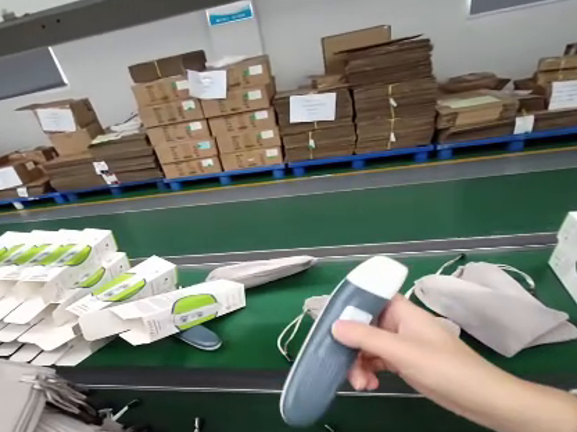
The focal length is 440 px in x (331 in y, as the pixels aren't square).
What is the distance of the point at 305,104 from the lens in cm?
337.1

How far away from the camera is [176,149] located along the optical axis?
11.607ft

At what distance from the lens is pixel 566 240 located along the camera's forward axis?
2.054 feet

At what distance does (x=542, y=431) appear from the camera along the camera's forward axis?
0.256 meters

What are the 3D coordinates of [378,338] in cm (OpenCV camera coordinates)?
(5.8, 10.3, 27.4)

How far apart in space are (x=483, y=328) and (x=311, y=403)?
290 millimetres

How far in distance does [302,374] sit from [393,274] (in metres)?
0.113

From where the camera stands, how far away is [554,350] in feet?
1.624

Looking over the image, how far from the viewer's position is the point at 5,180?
3921 mm

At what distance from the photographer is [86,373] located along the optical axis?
506 millimetres

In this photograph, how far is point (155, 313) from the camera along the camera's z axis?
20.01 inches

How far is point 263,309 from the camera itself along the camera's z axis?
0.636m

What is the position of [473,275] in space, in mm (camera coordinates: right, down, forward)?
(231, 104, 585)

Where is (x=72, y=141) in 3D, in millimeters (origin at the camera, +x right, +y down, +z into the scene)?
(-1808, -822, 3717)
